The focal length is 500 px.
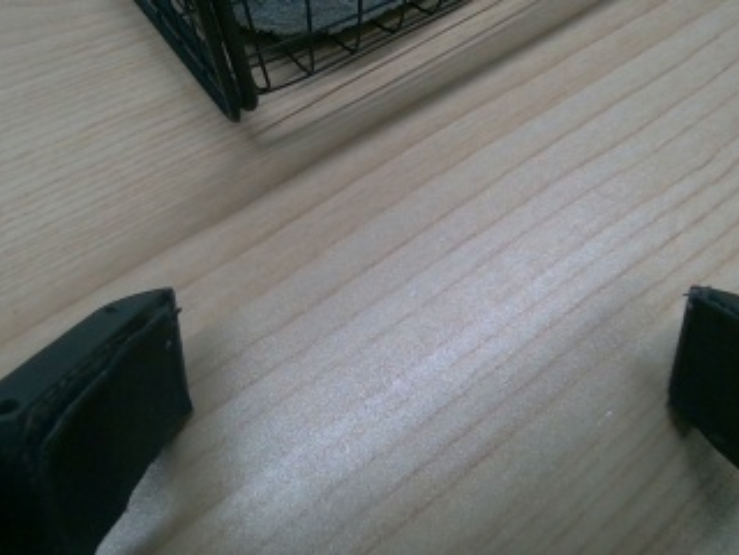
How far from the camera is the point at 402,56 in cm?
13.8

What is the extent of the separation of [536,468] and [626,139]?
8.4cm

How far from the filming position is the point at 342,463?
91 millimetres

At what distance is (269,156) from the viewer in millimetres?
123

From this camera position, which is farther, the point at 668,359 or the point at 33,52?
the point at 33,52

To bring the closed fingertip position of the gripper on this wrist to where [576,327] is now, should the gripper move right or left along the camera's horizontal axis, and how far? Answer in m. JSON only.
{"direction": "right", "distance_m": 0.031}

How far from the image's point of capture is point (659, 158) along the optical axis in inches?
4.77

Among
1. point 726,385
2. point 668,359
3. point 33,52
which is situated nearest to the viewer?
point 726,385

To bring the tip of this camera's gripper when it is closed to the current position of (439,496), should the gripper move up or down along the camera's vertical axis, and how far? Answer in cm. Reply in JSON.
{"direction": "down", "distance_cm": 3.2}

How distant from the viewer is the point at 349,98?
5.17 inches

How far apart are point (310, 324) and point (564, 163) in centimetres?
7.3

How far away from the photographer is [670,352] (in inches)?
3.92

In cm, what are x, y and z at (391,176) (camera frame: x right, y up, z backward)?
(0.5, 2.4, -12.0)

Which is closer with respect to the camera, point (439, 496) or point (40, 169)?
point (439, 496)

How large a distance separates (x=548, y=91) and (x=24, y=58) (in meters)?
0.145

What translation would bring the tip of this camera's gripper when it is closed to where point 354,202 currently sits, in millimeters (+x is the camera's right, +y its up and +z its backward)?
(-15, 24, -4)

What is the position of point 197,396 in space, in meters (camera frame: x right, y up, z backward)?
(-0.033, -0.023, -0.097)

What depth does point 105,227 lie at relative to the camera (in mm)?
114

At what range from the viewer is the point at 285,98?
0.132 meters

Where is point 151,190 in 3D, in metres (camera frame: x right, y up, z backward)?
(-0.052, 0.021, -0.119)

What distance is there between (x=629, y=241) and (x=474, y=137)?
1.73 inches

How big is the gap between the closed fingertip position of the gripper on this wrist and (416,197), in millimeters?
25

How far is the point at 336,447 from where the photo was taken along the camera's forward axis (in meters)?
0.092

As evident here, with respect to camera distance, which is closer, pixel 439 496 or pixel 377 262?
pixel 439 496

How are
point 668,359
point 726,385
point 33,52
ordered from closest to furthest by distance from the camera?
point 726,385, point 668,359, point 33,52

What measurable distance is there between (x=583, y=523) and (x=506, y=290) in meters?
0.045

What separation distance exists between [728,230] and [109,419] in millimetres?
128
